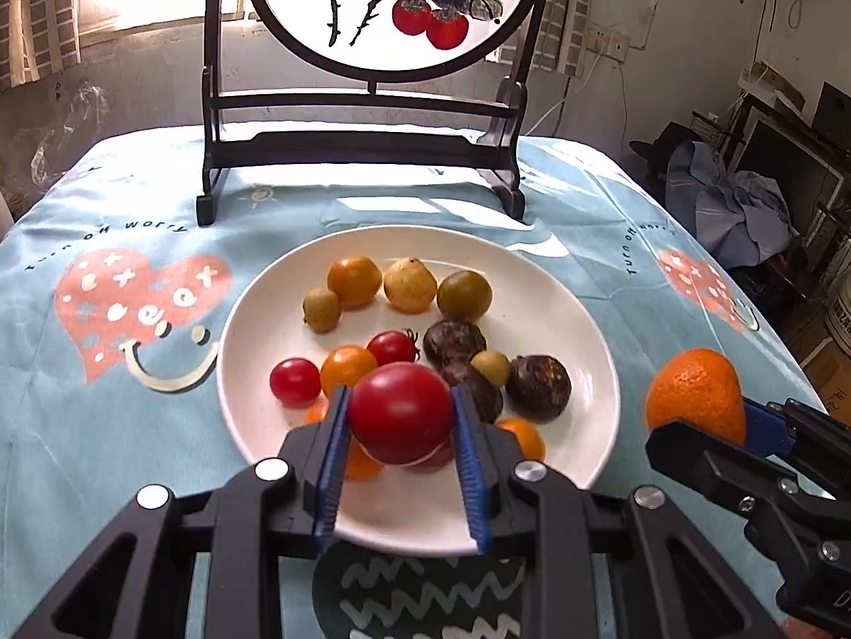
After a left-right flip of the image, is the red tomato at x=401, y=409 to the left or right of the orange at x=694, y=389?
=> right
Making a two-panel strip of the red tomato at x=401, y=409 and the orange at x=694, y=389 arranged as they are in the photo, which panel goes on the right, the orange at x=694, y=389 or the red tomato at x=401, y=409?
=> the orange
